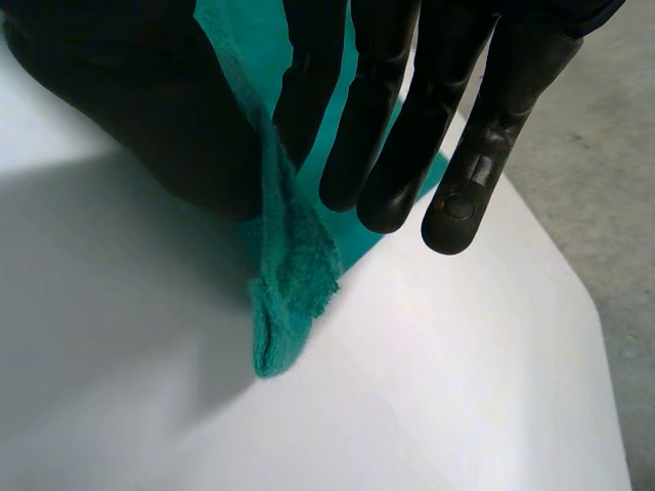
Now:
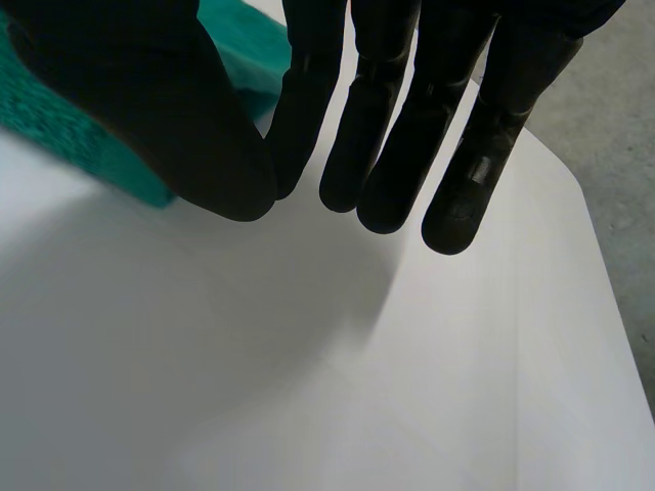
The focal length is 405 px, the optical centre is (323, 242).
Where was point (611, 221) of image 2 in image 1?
[618, 349]
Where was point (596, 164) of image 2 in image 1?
[615, 297]
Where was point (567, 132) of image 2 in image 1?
[595, 264]
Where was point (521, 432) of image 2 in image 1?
out of view
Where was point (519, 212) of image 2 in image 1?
[556, 346]
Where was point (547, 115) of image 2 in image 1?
[580, 245]
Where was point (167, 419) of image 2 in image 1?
out of view
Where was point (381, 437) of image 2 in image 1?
out of view
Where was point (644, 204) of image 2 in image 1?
[651, 342]
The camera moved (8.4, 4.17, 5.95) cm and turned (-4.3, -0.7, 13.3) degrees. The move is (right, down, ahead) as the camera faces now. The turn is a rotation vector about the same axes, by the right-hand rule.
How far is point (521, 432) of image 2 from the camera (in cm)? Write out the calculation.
Same point in image 1: out of view, so can't triangulate
Depth by eye: about 17.7 cm
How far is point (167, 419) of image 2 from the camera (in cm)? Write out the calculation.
Same point in image 1: out of view, so can't triangulate
Depth by eye: about 10.0 cm
